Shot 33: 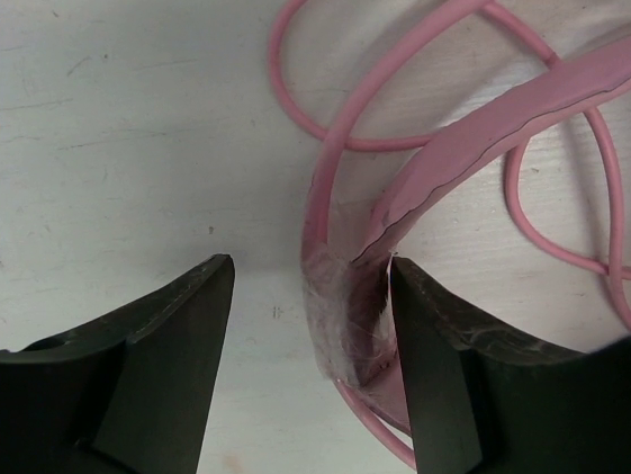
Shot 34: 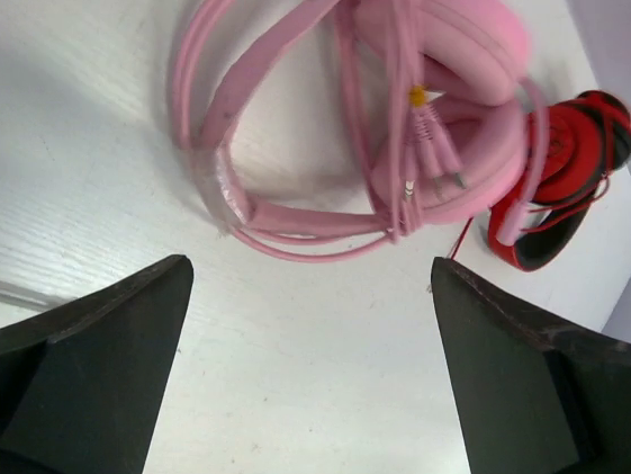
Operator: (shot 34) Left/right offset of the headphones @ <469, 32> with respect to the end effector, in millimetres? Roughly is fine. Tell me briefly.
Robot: 80 mm right, roughly.
